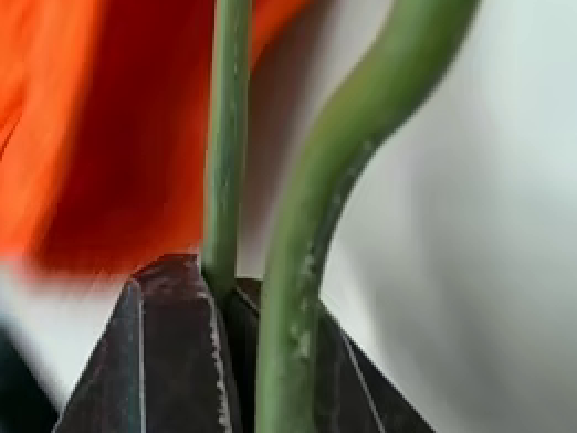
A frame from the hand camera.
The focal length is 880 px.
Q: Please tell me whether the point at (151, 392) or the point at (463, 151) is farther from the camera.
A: The point at (463, 151)
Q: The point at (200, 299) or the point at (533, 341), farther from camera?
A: The point at (533, 341)
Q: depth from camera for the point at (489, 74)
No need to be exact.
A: 124 millimeters
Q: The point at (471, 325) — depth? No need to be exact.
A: 125 millimeters
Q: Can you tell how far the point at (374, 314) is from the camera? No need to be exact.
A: 134 millimeters
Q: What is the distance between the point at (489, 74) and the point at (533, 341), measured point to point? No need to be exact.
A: 36 millimeters
